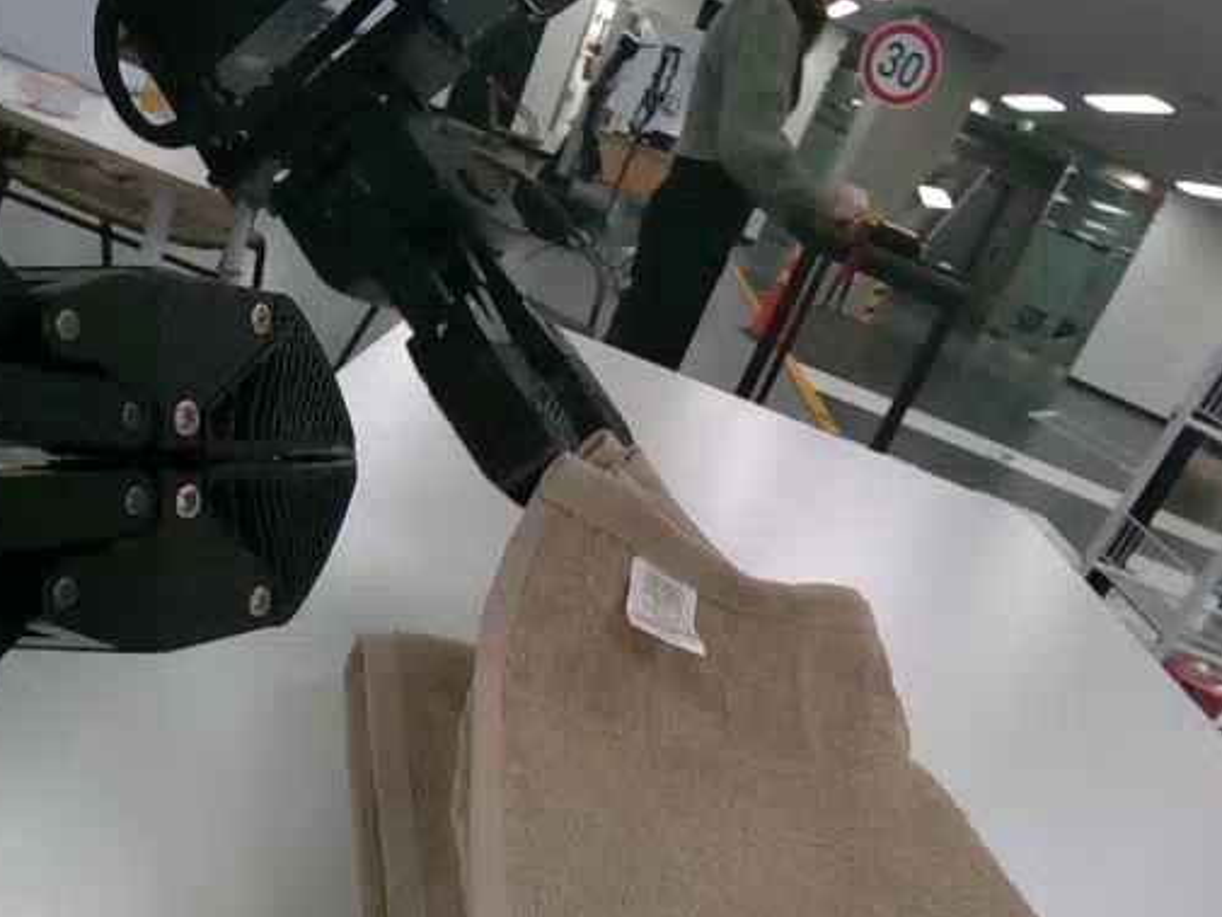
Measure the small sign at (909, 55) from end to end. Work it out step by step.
Physical size ≈ 43.0 cm
Opposite edges: (872, 93), (932, 33)
Size in the image = sqrt((932 - 872)^2 + (93 - 33)^2) = 85 px
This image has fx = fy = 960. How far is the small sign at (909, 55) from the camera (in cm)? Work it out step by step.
Depth = focal length * physical size / size in the image = 960 * 43.0 / 85 = 485.6 cm
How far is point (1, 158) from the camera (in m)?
1.866
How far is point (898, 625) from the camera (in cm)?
56.0
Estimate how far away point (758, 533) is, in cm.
60.2
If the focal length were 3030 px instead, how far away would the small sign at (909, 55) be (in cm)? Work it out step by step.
Depth = focal length * physical size / size in the image = 3030 * 43.0 / 85 = 1532.8 cm
